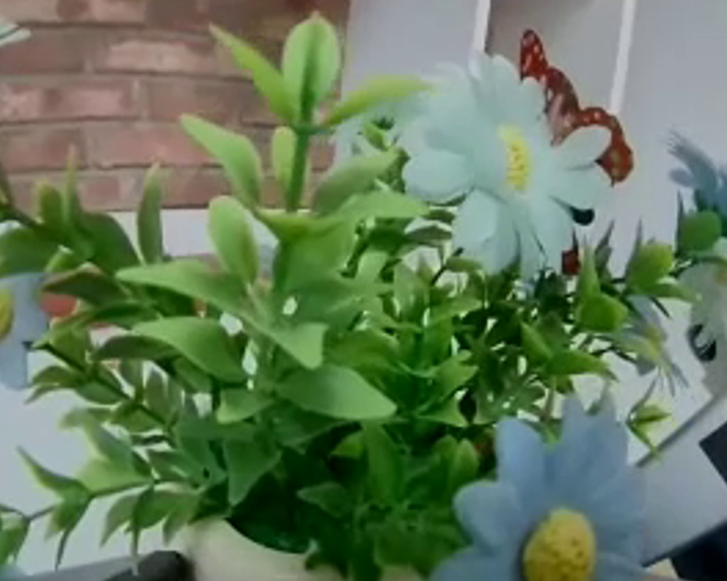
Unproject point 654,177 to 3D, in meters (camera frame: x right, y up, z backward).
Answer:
(0.528, 0.219, -0.681)

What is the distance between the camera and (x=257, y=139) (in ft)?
1.913

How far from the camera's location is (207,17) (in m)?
0.490

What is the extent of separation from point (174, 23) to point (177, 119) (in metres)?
0.126

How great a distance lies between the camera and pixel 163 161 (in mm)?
519

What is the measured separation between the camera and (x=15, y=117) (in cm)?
39.9

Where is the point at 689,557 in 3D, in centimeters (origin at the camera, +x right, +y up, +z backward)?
(11.9, -9.0, -10.8)

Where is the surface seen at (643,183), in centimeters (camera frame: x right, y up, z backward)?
(51.7, 21.2, -70.1)

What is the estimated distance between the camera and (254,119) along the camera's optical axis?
22.57 inches

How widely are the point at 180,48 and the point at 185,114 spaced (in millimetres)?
87

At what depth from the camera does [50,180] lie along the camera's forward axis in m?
0.444

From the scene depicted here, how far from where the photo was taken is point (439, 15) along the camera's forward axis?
0.388 meters

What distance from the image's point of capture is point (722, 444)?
91 mm

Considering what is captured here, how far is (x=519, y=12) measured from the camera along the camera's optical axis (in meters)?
0.594
